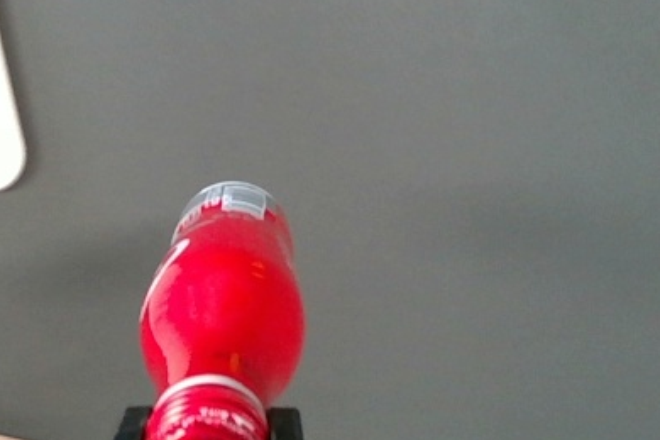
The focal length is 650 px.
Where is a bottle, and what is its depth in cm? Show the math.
Pixel: (222, 308)
Edges: (144, 360), (298, 360)
Apparent size = 298 - 144 = 154 px
Real size: about 4.2 cm
Distance from the camera = focal length * real size / apparent size = 650 * 4.2 / 154 = 17.7 cm
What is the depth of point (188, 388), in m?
0.14
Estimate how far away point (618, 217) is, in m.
0.53
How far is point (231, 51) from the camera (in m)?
0.50
